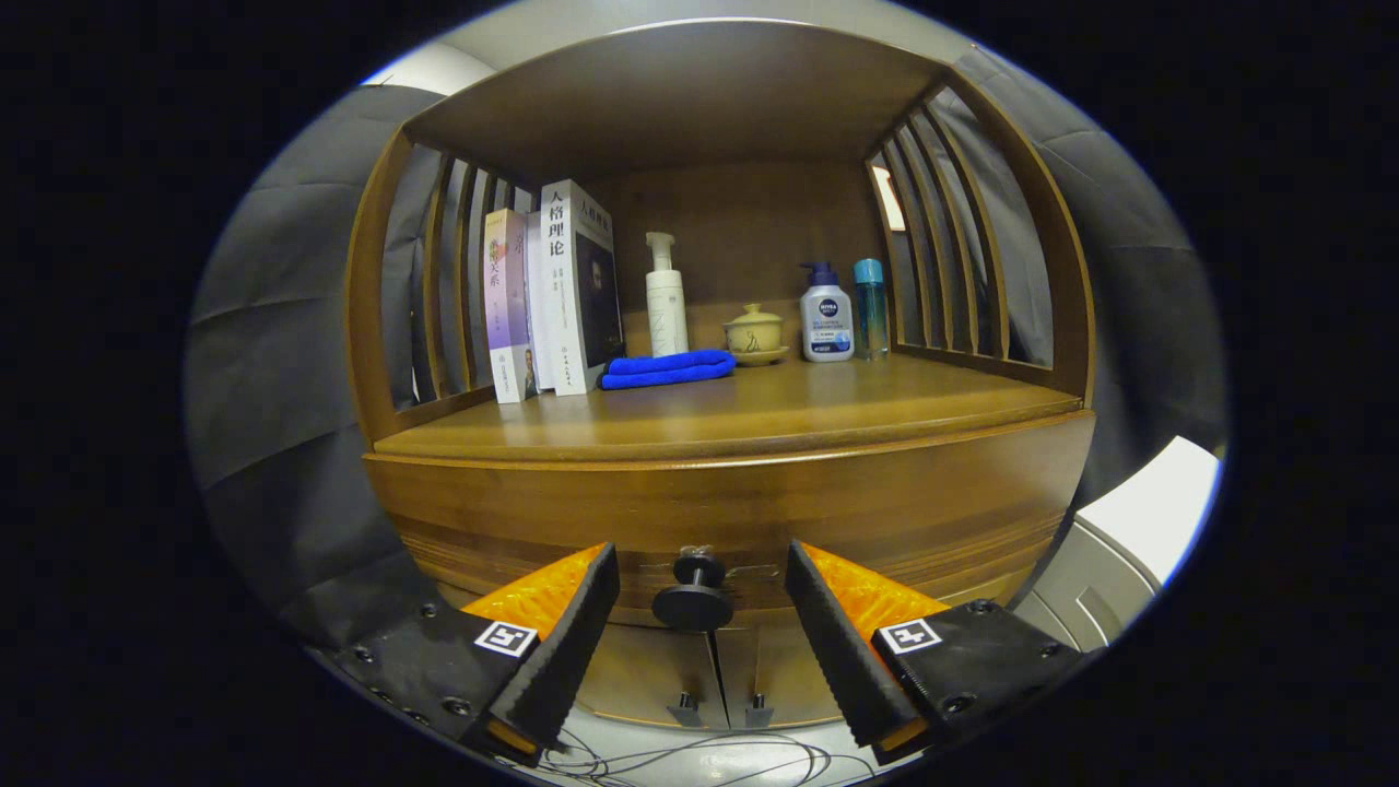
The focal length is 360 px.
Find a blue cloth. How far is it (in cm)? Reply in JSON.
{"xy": [634, 373], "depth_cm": 34.8}
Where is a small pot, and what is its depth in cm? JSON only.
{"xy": [755, 331], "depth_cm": 40.6}
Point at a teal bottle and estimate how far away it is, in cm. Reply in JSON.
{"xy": [871, 326], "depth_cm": 40.4}
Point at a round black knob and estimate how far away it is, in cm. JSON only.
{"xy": [692, 605], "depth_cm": 12.8}
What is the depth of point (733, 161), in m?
0.430
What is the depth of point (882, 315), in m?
0.397
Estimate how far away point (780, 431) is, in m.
0.173
